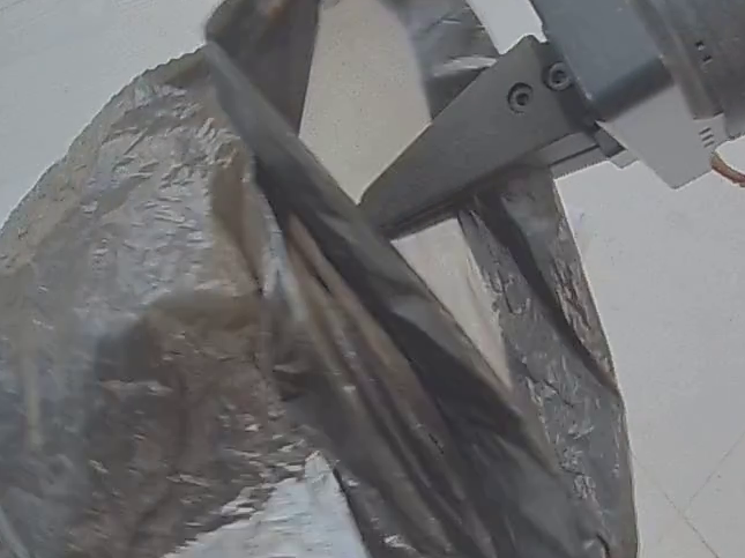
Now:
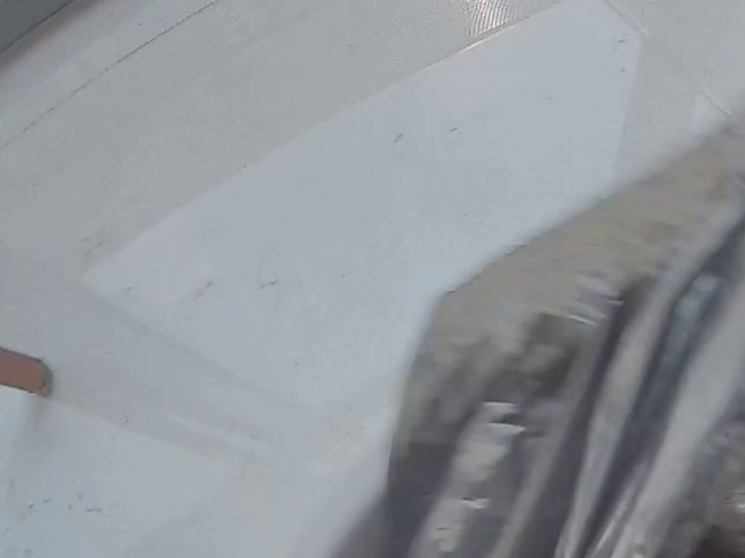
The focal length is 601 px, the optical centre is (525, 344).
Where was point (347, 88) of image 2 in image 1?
[61, 130]
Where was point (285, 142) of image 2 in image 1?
out of view
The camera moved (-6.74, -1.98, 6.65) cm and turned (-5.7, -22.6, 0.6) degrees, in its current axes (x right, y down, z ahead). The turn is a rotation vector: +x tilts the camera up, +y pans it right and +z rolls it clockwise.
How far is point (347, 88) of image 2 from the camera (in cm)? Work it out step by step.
In image 1: (61, 130)
Lens distortion: too large to triangulate
Estimated depth ~ 46.1 cm
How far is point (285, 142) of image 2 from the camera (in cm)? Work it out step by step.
In image 1: out of view, so can't triangulate
Estimated depth ~ 44.6 cm
